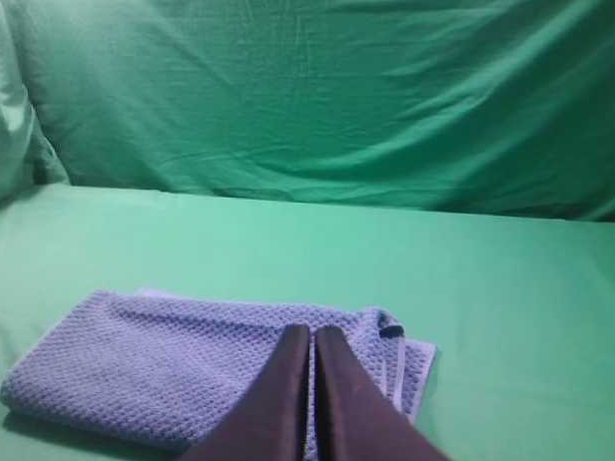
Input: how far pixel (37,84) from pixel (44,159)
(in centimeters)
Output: 13.9 centimeters
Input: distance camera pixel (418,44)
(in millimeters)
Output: 823 millimeters
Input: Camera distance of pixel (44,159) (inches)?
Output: 45.6 inches
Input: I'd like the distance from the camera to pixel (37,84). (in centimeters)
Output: 110.8 centimeters
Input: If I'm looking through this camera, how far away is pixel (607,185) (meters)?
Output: 0.823 meters
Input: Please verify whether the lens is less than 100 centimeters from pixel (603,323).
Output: Yes
